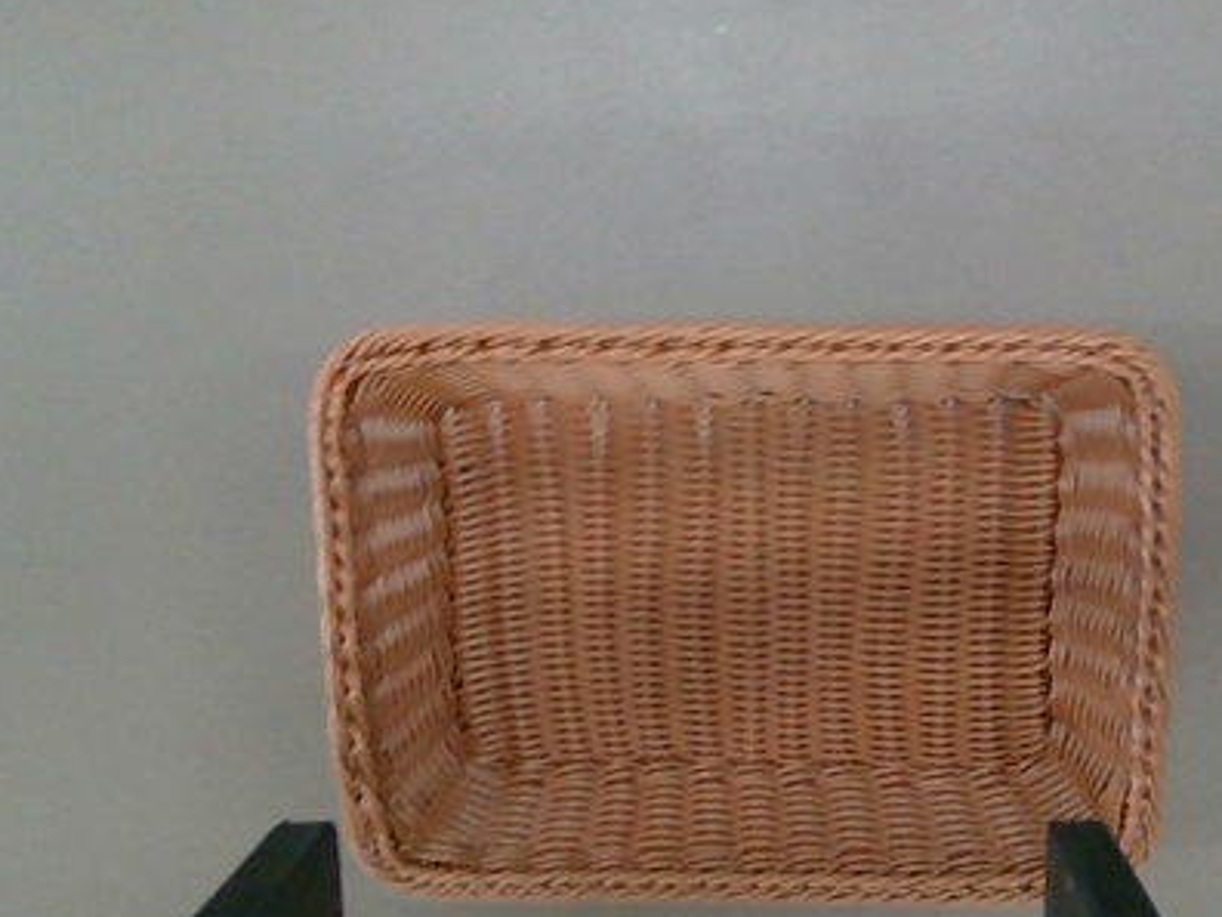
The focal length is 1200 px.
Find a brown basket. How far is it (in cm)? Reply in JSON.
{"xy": [711, 612], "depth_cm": 54.0}
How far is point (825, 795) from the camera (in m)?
0.536
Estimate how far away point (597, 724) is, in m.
0.549
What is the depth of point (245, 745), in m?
0.560
